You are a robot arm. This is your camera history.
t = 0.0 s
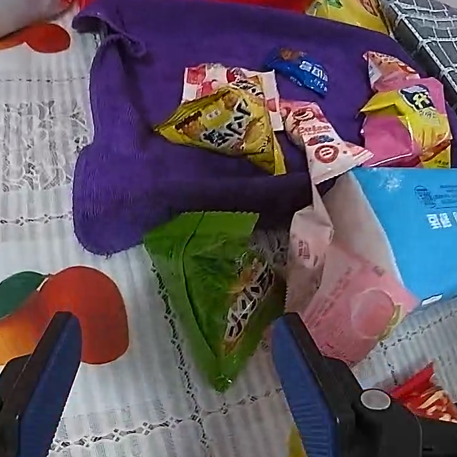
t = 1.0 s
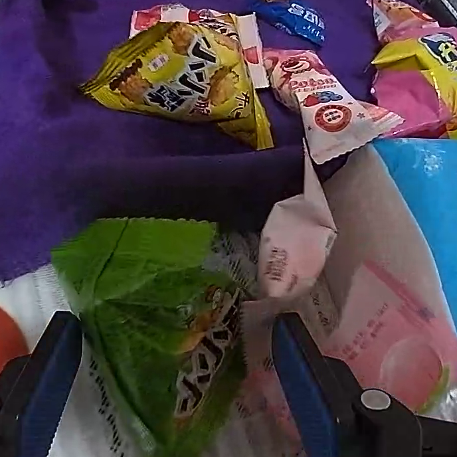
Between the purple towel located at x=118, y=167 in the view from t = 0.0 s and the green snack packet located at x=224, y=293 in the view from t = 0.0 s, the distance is 8.0 cm.
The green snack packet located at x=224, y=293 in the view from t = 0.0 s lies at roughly 18.1 cm from the camera.
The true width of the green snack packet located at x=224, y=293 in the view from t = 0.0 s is 5.9 cm.
